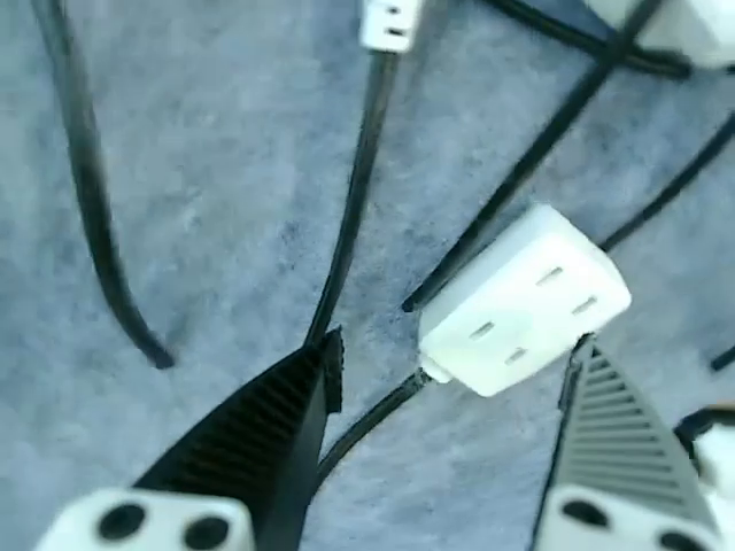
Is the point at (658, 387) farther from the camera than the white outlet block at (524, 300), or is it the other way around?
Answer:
the point at (658, 387)
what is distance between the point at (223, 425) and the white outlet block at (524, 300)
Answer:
8.2 centimeters
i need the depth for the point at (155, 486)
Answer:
8.2 centimeters
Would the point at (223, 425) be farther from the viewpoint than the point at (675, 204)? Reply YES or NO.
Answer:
NO
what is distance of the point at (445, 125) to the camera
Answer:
12.9 centimeters
